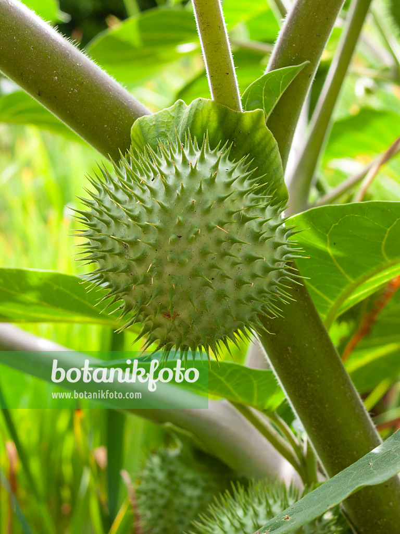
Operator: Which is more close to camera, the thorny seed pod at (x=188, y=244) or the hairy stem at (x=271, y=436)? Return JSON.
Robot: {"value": "thorny seed pod"}
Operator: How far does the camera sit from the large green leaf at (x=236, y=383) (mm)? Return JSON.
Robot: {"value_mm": 190}
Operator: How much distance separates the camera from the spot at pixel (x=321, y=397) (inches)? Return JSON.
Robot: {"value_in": 6.5}
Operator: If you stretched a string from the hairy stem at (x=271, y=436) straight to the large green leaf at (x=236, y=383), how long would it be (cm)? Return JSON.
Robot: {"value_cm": 2.1}
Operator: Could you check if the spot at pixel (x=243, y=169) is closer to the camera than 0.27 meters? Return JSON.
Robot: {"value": true}
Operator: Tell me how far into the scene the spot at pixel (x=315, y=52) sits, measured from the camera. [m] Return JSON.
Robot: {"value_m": 0.165}
